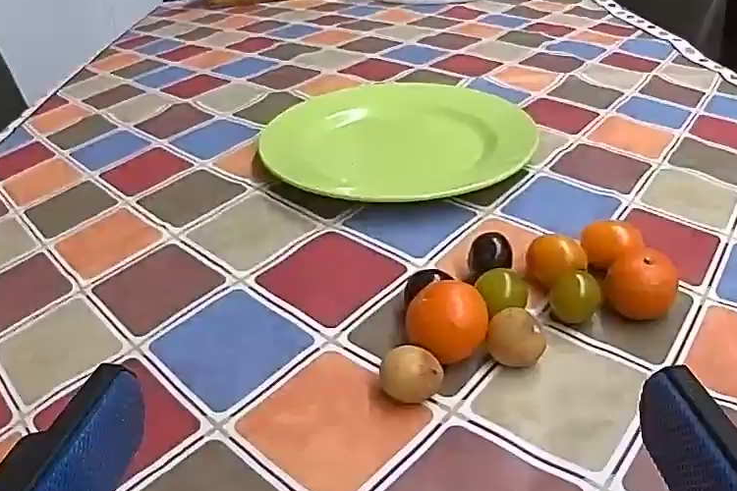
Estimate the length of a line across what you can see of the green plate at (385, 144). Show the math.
Real size ~ 22.2 cm
Edge pixels: (258, 142), (538, 142)
Size in the image = 538 - 258 = 280 px
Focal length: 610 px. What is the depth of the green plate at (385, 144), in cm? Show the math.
Depth = focal length * real size / size in the image = 610 * 22.2 / 280 = 48.4 cm
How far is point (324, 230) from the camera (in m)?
0.399
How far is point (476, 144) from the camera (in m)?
0.495
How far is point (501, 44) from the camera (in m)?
0.773
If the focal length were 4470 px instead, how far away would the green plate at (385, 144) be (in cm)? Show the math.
Depth = focal length * real size / size in the image = 4470 * 22.2 / 280 = 354.4 cm
